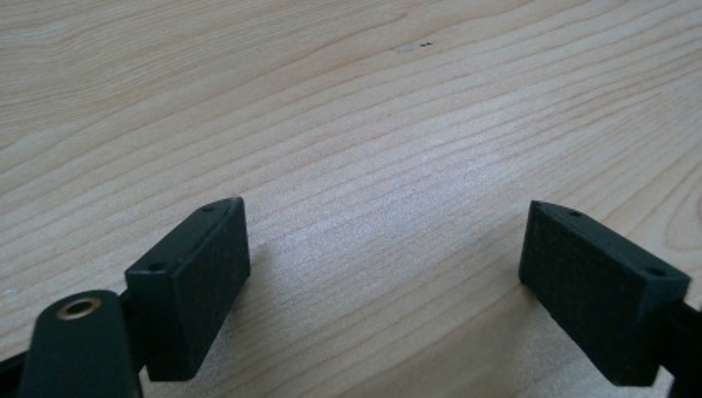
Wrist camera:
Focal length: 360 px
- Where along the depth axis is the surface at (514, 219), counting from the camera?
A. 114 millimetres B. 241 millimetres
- A
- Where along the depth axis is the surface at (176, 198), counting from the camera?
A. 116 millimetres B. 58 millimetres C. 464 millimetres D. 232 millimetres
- A
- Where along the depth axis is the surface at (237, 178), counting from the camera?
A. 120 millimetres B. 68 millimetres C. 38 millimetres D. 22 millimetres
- A
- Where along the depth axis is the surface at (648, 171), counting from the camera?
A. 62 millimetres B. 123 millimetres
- B
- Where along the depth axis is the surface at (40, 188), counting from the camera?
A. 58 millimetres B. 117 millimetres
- B
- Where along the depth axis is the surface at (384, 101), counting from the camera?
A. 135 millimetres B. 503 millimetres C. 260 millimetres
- A
